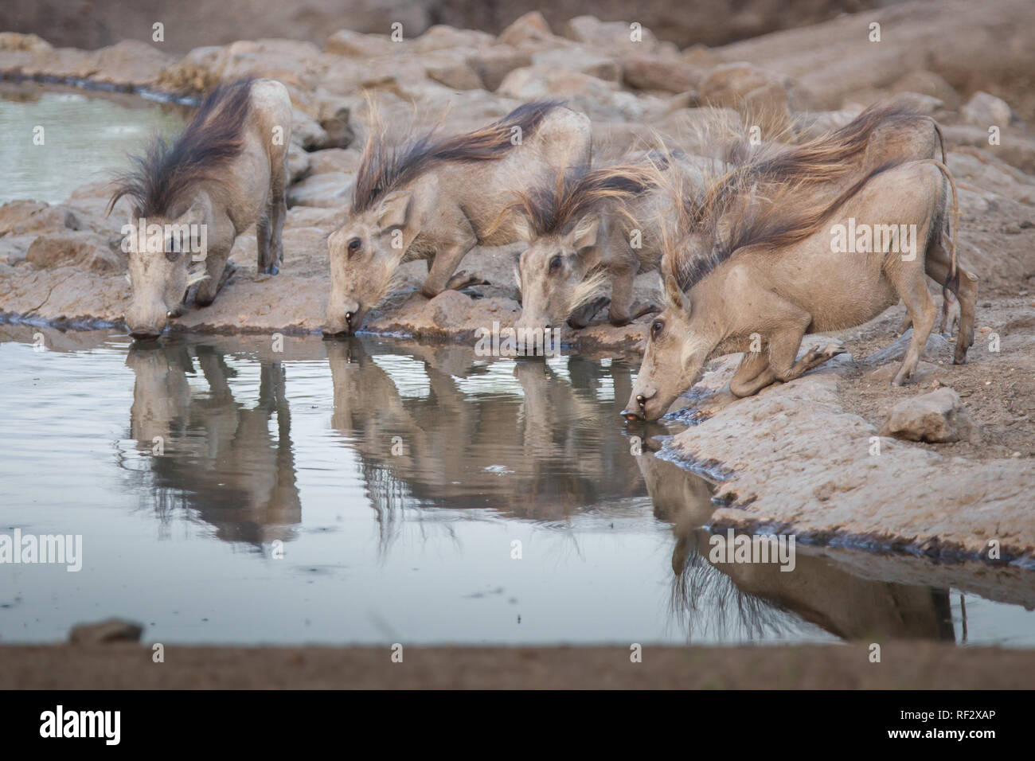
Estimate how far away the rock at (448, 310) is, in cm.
930.5
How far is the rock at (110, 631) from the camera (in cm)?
318.8
